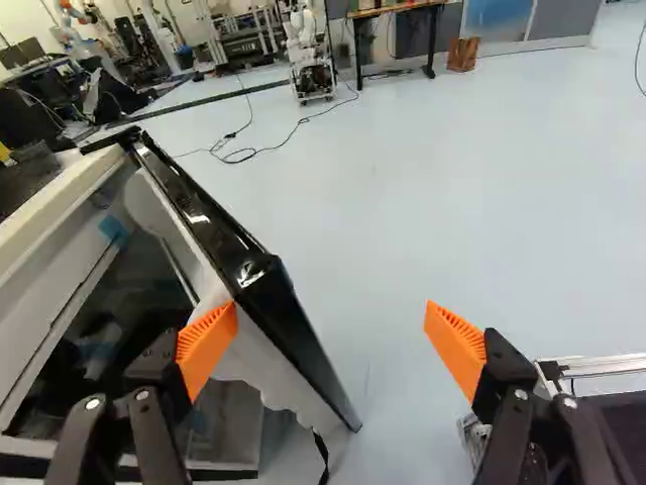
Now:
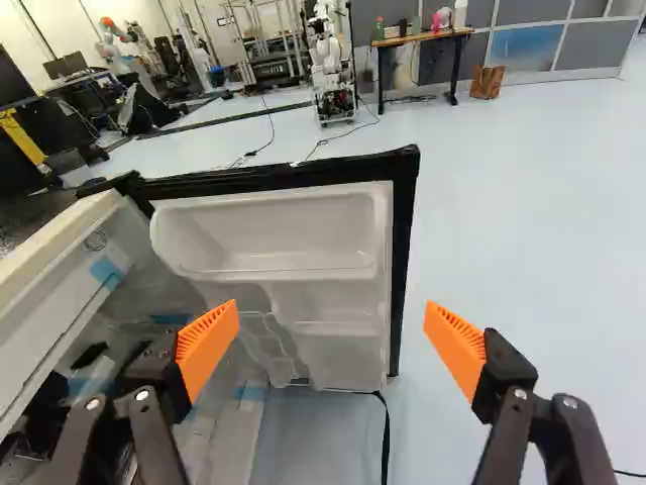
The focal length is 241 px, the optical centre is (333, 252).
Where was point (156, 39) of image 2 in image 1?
[117, 20]
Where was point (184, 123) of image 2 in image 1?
[154, 109]
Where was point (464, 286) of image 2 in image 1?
[448, 246]
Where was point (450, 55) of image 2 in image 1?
[426, 26]
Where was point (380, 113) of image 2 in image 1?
[359, 89]
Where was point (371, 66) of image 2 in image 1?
[348, 39]
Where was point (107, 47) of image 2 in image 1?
[65, 31]
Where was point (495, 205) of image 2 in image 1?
[474, 172]
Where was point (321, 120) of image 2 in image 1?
[300, 98]
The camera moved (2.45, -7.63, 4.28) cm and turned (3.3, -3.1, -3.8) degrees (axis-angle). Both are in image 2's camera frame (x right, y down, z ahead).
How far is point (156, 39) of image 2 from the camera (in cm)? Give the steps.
Same point in image 1: (117, 20)
Lens distortion: too large to triangulate
Depth ≈ 539.5 cm
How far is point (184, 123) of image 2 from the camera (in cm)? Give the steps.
Same point in image 1: (154, 109)
Lens distortion: small
Without the rotation = (154, 109) rotated by (-3.3, 3.1, 3.8) degrees = (187, 122)
Shift in x = 187 - 184 = 3 px, too small to triangulate
Depth ≈ 425.7 cm
